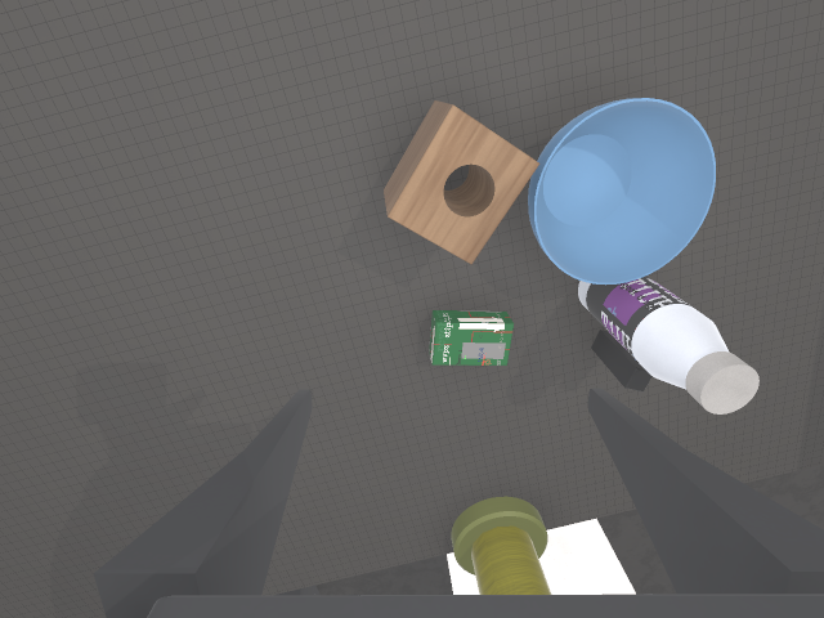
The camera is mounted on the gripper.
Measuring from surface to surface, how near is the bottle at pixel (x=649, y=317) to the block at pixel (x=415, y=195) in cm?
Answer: 10.5 cm
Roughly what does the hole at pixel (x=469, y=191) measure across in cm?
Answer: 2.8 cm
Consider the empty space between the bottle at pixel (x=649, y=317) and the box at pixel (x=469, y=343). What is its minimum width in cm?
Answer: 5.6 cm
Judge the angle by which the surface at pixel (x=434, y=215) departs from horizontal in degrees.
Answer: 0 degrees
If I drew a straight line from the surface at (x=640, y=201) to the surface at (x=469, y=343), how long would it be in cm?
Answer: 15.1 cm
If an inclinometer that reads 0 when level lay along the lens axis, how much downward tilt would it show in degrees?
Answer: 64 degrees
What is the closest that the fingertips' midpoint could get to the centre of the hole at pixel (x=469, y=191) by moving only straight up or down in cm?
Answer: 4.1 cm
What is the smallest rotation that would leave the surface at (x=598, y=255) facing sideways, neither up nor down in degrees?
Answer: 25 degrees
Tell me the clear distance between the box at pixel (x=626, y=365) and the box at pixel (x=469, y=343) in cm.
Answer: 7.4 cm
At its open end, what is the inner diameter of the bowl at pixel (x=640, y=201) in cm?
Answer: 10.4 cm
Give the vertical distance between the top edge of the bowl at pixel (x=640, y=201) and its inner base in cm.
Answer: 5.2 cm
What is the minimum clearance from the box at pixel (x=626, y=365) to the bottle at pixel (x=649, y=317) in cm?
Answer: 1.4 cm
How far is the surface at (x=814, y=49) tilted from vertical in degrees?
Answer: 90 degrees
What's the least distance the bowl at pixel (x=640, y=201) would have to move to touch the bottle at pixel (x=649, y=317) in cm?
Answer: 0.9 cm
